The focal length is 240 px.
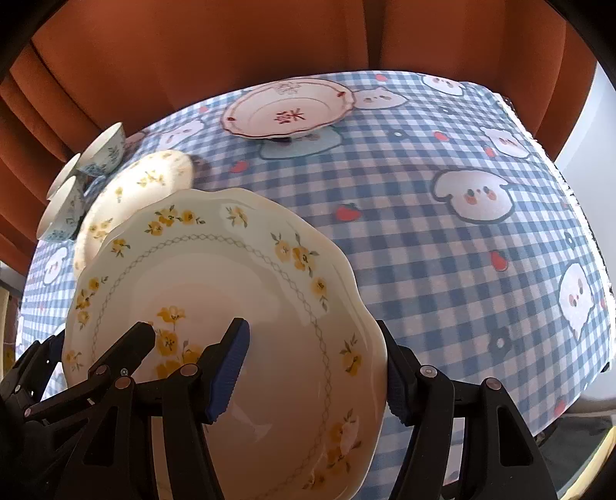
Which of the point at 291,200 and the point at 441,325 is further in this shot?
the point at 291,200

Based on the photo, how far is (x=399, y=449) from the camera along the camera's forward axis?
0.122 m

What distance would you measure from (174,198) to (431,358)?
0.673ft

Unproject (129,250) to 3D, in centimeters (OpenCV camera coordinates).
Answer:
(-11.9, -0.9, 12.7)

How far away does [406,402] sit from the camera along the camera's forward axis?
63 mm

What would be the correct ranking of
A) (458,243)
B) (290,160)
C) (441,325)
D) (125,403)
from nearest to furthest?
(125,403) → (441,325) → (458,243) → (290,160)

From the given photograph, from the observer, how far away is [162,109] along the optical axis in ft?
1.178

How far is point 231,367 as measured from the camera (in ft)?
0.270

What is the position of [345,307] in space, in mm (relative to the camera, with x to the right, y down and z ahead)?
(16, 18, 95)

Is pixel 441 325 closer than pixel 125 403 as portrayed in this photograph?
No

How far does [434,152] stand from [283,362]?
278 mm

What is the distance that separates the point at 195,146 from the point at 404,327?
35.4cm

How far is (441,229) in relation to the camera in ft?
0.627

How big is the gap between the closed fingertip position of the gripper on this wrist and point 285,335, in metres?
0.022

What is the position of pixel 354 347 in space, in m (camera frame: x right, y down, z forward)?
(0.019, 0.034, 0.090)

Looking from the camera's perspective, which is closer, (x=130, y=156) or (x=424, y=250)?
(x=424, y=250)

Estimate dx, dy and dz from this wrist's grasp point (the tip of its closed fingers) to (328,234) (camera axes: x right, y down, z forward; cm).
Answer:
(1.8, -6.1, 7.2)

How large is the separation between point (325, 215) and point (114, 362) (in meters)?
0.194

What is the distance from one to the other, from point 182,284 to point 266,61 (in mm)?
431

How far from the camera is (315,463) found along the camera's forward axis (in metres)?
0.079

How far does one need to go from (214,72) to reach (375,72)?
1.001 ft

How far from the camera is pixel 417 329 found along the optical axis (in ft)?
0.521

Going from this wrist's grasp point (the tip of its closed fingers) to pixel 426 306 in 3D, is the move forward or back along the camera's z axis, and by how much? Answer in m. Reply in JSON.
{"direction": "forward", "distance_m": 0.036}

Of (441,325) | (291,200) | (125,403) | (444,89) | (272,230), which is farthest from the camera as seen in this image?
(444,89)

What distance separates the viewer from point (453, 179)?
21.4 cm

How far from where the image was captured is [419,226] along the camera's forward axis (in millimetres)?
195

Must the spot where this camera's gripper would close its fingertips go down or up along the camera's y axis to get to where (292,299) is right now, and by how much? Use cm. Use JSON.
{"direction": "up", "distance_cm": 1.9}
